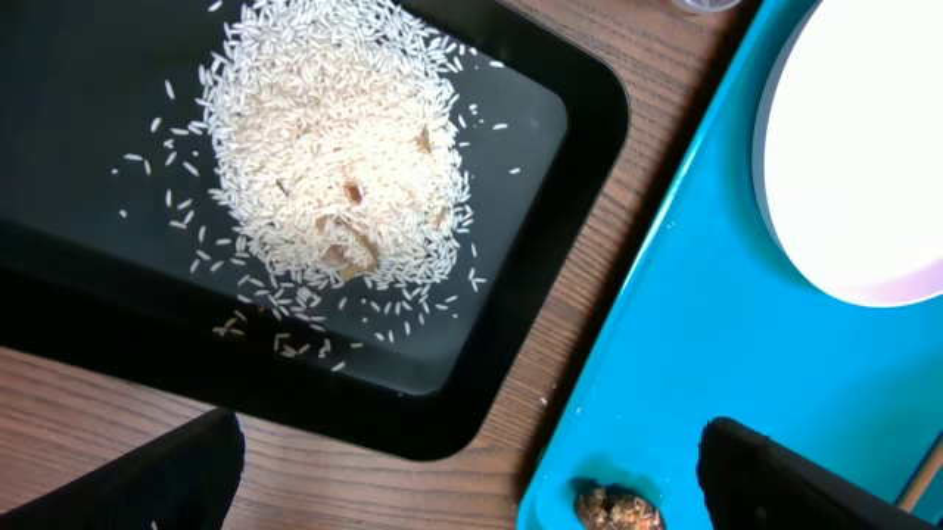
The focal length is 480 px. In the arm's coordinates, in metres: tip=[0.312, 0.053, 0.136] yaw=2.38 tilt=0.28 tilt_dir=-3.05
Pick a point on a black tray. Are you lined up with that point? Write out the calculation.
Black tray: at (112, 314)
Spot straight below the gripper: (417, 264)
Offset right in the picture ≈ -0.133 m
Offset up in the picture ≈ -0.017 m
Picture right, in the arm's axes = (cos(yaw), sin(yaw)) = (cos(2.38), sin(2.38)) = (-0.724, 0.690)
Picture up, in the arm's axes = (-sin(yaw), cos(yaw)) = (-0.690, -0.724)
Move = offset right * picture right + offset up * picture up = -0.133 * (-0.724, 0.690) + (-0.017) * (-0.690, -0.724) = (0.108, -0.079) m
New position = tip + move = (0.312, 0.053) + (0.108, -0.079) = (0.420, -0.026) m
Distance to move = sqrt(0.108^2 + (-0.079)^2) = 0.134 m
Lined up (within 0.02 m)? 0.134 >= 0.02, so no
